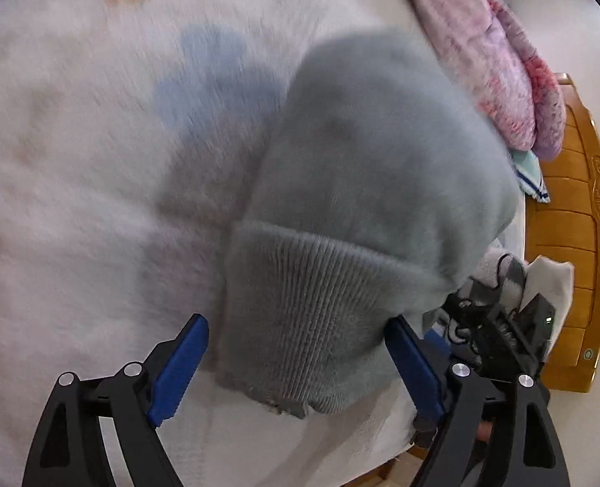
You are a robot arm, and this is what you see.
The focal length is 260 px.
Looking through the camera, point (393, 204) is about 9.2cm away.
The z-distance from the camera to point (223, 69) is 13.7cm.
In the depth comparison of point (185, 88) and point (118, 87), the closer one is point (118, 87).
